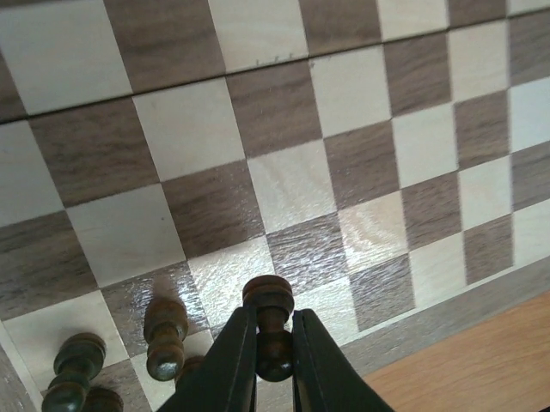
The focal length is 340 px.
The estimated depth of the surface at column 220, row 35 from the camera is 11 centimetres.
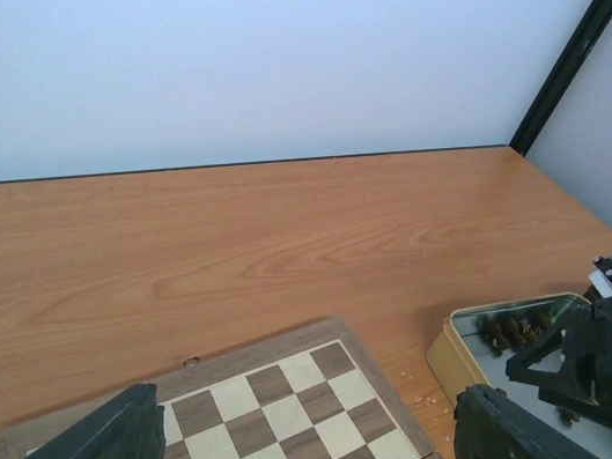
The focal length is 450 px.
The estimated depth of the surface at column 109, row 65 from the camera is 50 centimetres.
